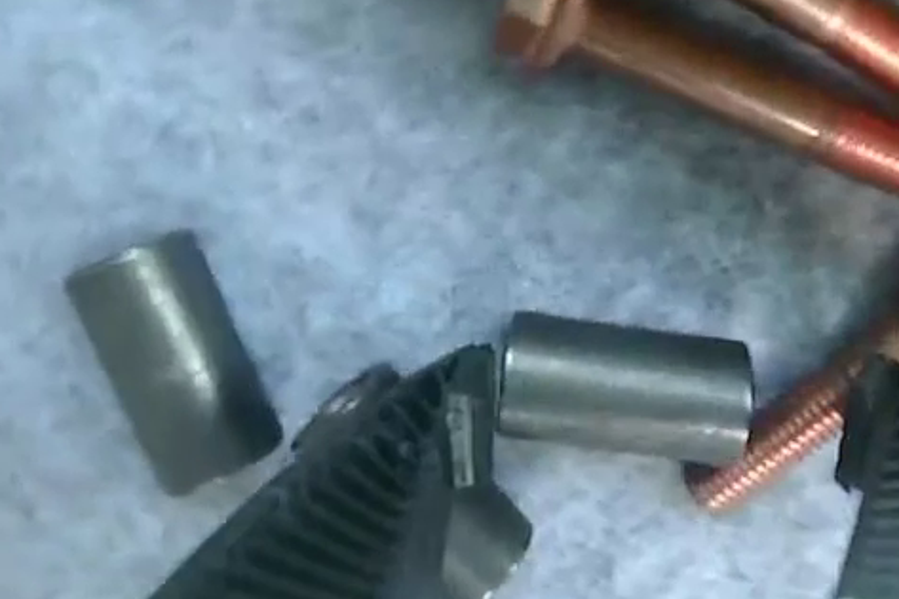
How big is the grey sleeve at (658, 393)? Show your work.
True size ≈ 3.3 cm
Endpoints: (500, 372), (752, 406)
Size in the image = √((752 - 500)² + (406 - 372)²) = 254 px
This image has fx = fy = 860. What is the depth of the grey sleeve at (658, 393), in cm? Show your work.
Distance = focal length × true size / size in the image = 860 × 3.3 / 254 = 11.2 cm
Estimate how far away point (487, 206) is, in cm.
11.9
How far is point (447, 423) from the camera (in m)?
0.107
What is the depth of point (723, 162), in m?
0.118
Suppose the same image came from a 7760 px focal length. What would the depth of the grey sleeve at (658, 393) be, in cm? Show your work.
Distance = focal length × true size / size in the image = 7760 × 3.3 / 254 = 100.8 cm
